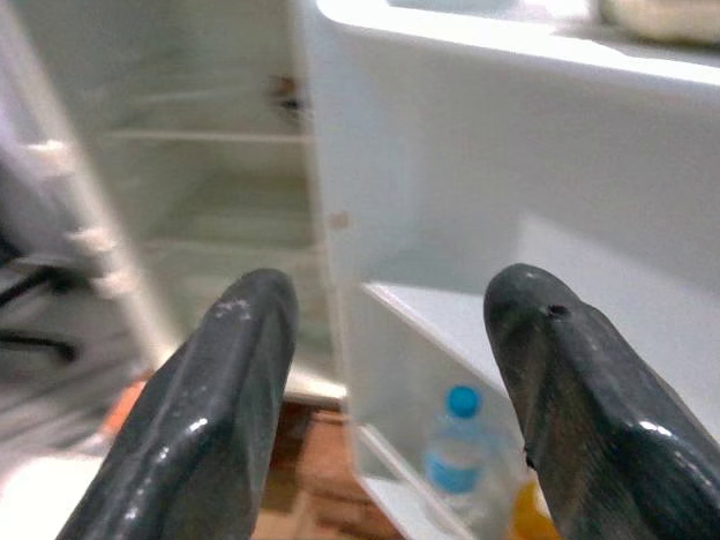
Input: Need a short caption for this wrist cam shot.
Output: Gripper facing an open fridge
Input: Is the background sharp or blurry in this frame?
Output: Blurry
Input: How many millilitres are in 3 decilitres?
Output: There are 300 millilitres in 3 decilitres.
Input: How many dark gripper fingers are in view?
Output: Two
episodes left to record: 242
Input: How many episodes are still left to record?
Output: There are 242 episodes left to record.
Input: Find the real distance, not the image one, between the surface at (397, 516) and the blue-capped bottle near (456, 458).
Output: 0.176 m
